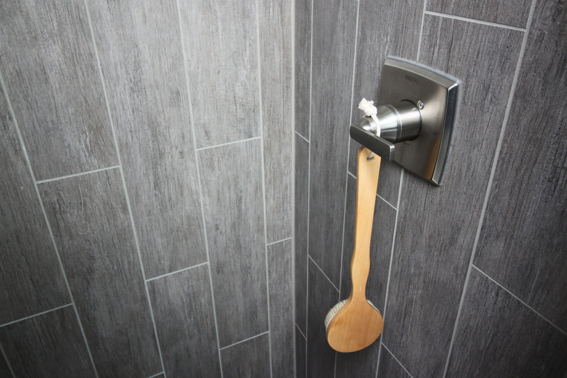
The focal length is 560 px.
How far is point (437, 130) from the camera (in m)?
0.734
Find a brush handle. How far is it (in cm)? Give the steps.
Pixel: (364, 221)
Opposite edges: (357, 299), (368, 149)
Size in pixels = sqrt((368 - 357)^2 + (299 - 149)^2) = 150 px
Real size ≈ 22.5 cm
Depth = focal length * real size / size in pixels = 560 * 22.5 / 150 = 84.0 cm
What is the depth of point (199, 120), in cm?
107.5
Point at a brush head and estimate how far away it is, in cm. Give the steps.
Pixel: (338, 309)
Opposite edges: (325, 317), (370, 301)
Size in pixels = sqrt((370 - 325)^2 + (317 - 301)^2) = 48 px
Real size ≈ 7.9 cm
Depth = focal length * real size / size in pixels = 560 * 7.9 / 48 = 92.2 cm
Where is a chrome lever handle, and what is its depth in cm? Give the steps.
Pixel: (373, 142)
Opposite edges: (350, 128), (393, 155)
Size in pixels = sqrt((393 - 350)^2 + (155 - 128)^2) = 51 px
Real size ≈ 6.6 cm
Depth = focal length * real size / size in pixels = 560 * 6.6 / 51 = 72.5 cm
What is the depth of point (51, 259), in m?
1.055
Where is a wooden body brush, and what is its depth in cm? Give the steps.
Pixel: (357, 309)
Opposite edges: (350, 350), (369, 151)
Size in pixels = sqrt((369 - 350)^2 + (350 - 151)^2) = 200 px
Real size ≈ 32.4 cm
Depth = focal length * real size / size in pixels = 560 * 32.4 / 200 = 90.7 cm
